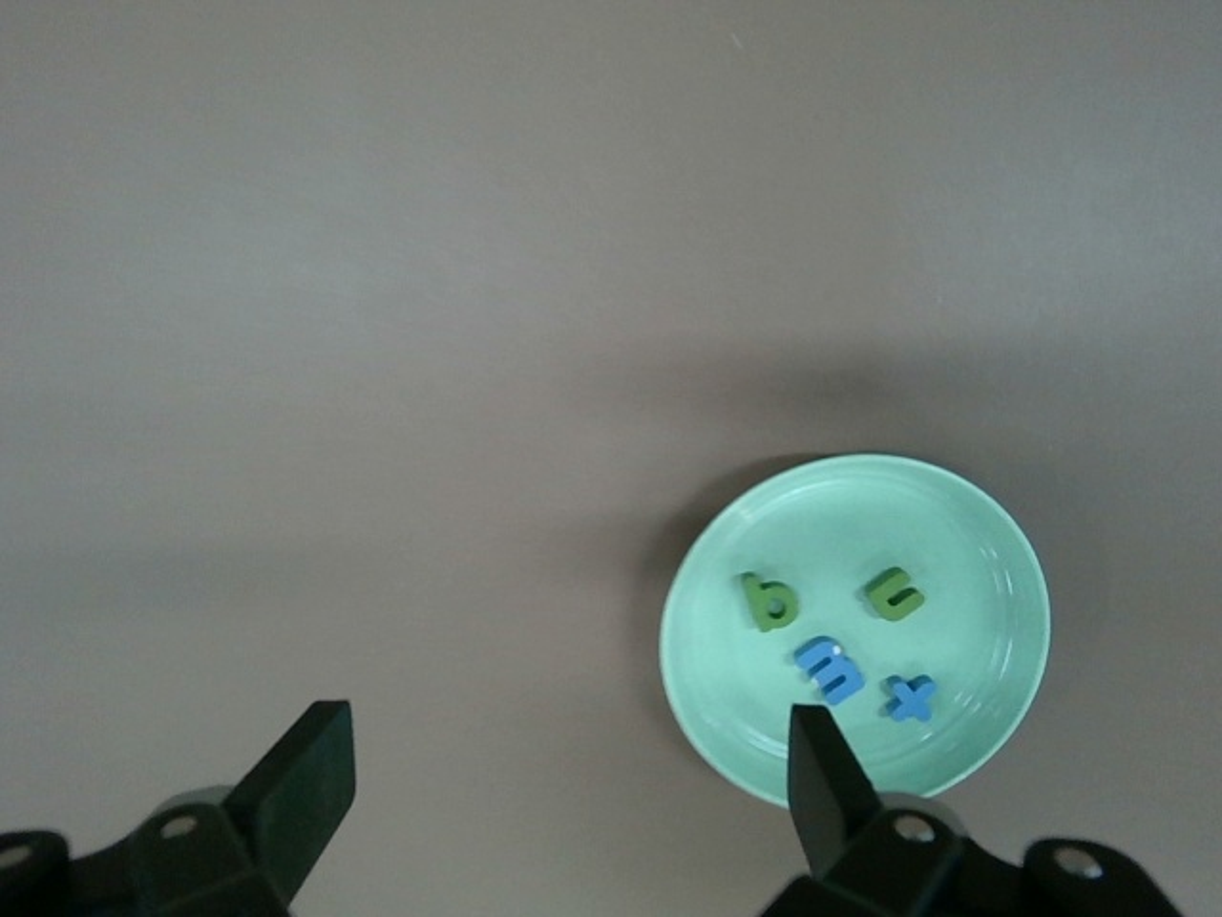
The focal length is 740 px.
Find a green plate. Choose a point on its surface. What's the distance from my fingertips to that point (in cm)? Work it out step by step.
Where the fingertips would meet: at (570, 746), depth: about 16.4 cm
Green plate: at (829, 524), depth: about 39.2 cm
Forward = object depth - fingertip depth = 39.2 - 16.4 = 22.8 cm
Right of the fingertips: about 12.3 cm
Down from the fingertips: about -3.2 cm
Straight-line distance = sqrt(forward^2 + right^2 + down^2) = sqrt(22.8^2 + 12.3^2 + (-3.2)^2) = 26.1 cm
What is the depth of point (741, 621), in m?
0.405
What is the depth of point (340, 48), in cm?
35.1
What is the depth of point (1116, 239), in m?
0.369
